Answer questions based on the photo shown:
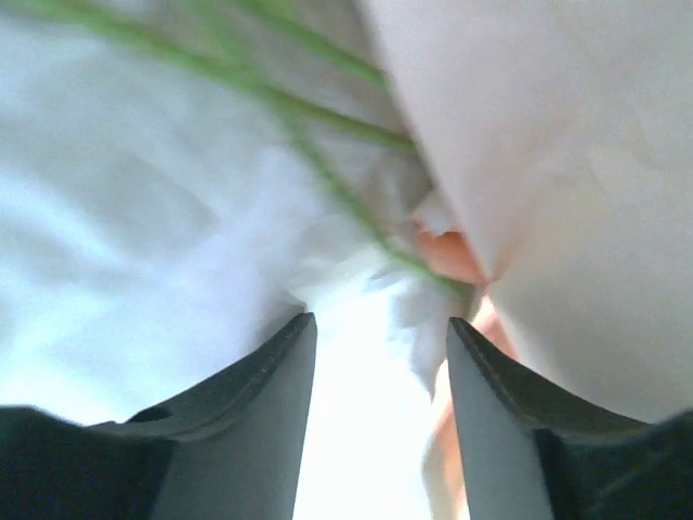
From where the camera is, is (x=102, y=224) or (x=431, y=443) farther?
(x=431, y=443)

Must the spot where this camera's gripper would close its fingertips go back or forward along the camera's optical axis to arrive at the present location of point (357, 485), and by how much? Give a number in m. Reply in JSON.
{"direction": "forward", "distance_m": 0.057}

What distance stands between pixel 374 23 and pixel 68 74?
7.9 cm

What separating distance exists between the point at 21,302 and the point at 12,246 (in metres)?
0.015

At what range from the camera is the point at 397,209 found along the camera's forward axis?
0.164 m

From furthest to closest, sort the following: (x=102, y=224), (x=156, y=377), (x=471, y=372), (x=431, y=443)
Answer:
(x=431, y=443) → (x=156, y=377) → (x=102, y=224) → (x=471, y=372)

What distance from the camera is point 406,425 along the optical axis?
0.206m

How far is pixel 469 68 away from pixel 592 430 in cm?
10.6

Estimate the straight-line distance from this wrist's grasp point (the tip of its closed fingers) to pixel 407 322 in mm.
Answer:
39

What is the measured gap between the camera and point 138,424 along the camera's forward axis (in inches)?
2.73

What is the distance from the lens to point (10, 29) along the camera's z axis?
10.5 centimetres

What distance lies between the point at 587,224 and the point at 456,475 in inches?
6.50

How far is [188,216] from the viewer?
13.4 centimetres

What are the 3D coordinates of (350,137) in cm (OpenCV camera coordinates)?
(0.2, -3.9, 14.7)

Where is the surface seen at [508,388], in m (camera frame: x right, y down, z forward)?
(0.030, 0.024, 0.085)

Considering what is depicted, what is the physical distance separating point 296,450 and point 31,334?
0.245 feet

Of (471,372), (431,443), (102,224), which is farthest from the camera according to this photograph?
(431,443)

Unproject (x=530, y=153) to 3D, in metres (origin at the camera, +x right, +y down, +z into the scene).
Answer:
(0.056, -0.033, 0.138)

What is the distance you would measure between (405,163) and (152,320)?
3.67 inches

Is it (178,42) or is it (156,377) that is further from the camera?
(156,377)

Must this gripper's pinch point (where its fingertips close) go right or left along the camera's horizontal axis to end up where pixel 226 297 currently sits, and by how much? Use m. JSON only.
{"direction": "left", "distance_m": 0.048}

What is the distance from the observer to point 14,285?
12.1 centimetres

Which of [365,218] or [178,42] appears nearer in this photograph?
[178,42]

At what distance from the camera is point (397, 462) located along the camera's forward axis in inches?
8.37

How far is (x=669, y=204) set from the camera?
118 mm

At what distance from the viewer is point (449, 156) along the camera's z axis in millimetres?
139

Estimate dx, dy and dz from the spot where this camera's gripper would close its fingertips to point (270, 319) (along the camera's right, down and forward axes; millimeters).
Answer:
(-37, -1, 8)
